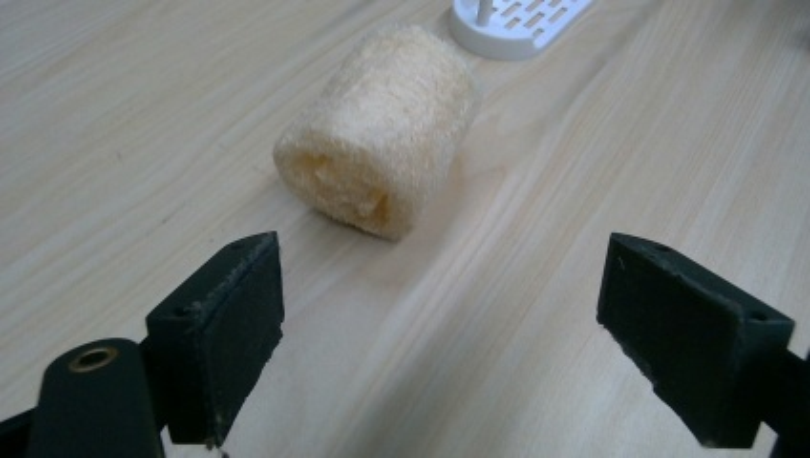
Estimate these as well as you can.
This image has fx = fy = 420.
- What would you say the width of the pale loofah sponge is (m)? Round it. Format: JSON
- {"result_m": 0.06}
